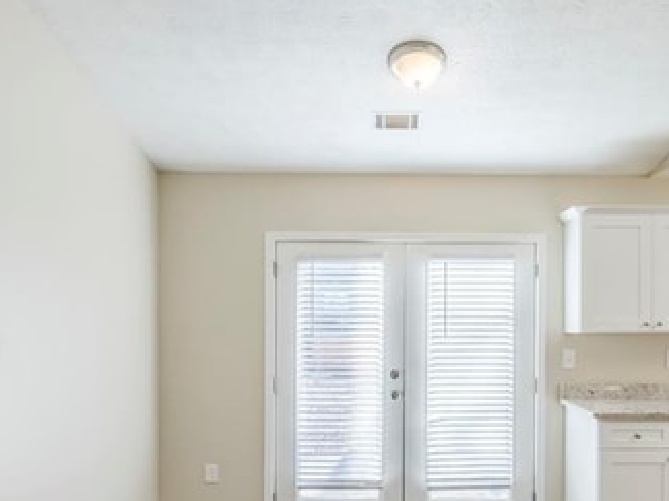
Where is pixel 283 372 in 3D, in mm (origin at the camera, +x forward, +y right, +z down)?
(4368, -333, 829)

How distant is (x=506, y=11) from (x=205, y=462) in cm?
331

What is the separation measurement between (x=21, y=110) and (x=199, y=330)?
6.54 ft

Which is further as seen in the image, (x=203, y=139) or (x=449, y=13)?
(x=203, y=139)

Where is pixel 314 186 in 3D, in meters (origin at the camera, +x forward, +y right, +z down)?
(4.54, -0.12, -0.42)

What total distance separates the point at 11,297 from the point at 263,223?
79.4 inches

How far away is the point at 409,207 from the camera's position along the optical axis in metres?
4.46

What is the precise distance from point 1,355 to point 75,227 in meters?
0.86

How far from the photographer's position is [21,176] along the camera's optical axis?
2.84 metres

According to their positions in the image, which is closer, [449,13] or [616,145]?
[449,13]

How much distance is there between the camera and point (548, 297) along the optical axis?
4298 mm

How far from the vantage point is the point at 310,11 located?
2879 millimetres

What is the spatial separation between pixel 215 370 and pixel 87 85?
1.93m

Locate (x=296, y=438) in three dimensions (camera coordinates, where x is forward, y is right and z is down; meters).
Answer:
(4.33, -0.25, 1.28)

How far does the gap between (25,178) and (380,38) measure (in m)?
1.63

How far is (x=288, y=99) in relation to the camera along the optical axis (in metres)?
3.61

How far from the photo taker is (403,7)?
2.82 m

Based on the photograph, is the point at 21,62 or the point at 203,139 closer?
the point at 21,62

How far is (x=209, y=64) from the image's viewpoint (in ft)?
10.9

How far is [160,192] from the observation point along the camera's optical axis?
4595 mm

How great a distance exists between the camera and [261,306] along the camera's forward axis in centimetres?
445
